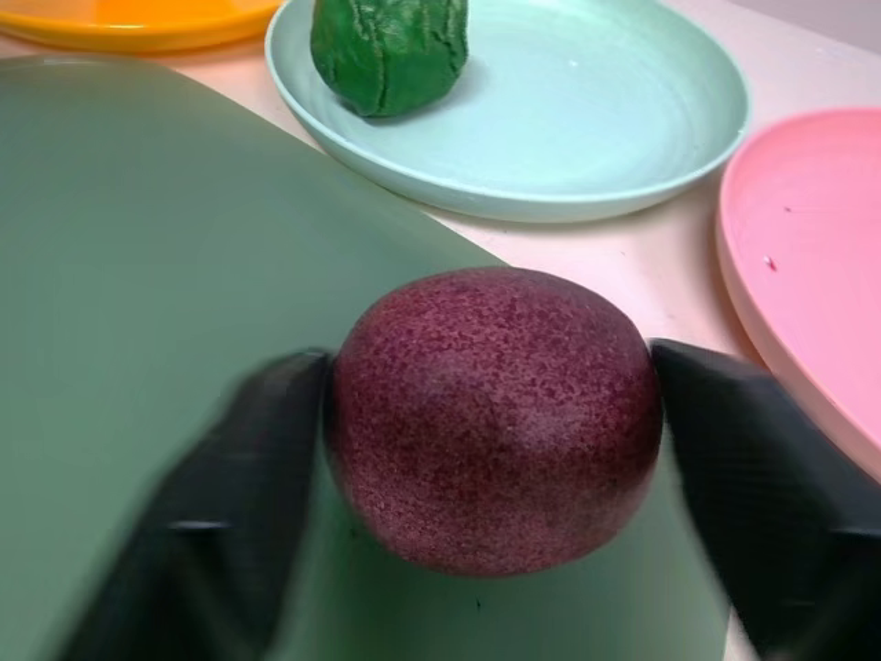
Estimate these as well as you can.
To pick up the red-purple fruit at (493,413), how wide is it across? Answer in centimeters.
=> 5.5
